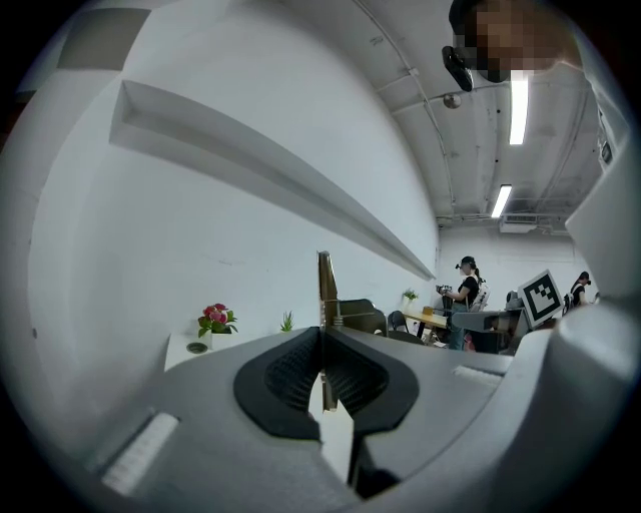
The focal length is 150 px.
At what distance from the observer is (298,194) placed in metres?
0.718

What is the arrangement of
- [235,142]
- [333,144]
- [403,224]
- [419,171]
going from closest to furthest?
1. [235,142]
2. [333,144]
3. [403,224]
4. [419,171]

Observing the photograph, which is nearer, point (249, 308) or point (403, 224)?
point (249, 308)

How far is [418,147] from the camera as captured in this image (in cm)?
177.5

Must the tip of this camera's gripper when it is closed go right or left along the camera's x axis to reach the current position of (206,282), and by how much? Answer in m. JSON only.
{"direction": "left", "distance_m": 0.413}

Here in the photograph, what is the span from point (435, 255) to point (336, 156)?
12.769 ft

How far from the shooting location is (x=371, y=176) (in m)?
0.897

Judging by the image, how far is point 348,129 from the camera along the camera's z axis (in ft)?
2.405

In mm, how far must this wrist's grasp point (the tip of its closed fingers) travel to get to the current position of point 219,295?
547

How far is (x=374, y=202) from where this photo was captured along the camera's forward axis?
915mm

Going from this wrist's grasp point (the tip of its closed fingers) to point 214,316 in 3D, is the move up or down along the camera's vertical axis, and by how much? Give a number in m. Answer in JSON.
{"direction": "down", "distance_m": 0.135}

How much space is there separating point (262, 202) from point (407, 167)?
6.010 ft

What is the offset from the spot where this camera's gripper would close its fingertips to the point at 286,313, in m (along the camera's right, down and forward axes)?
(-0.171, 0.231, 0.581)

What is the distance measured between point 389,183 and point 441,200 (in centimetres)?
287.4

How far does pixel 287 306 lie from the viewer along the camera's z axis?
0.695m

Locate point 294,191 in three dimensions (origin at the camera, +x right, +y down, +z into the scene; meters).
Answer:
(-0.126, -0.306, 0.701)

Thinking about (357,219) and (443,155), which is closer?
(357,219)

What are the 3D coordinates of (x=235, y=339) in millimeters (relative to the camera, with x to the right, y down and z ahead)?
(-331, 332, 499)

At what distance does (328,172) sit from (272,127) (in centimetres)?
29.2

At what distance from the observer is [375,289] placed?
4.267ft

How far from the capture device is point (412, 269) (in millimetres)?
2208

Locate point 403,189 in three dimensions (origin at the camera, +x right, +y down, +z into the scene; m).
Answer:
(0.853, -0.669, 1.383)

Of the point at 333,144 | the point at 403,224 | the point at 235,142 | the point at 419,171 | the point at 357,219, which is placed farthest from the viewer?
the point at 419,171

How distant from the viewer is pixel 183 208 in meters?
0.395

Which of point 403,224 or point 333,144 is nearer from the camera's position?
point 333,144

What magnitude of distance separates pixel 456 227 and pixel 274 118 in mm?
5371

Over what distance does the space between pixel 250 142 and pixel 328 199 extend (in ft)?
1.629
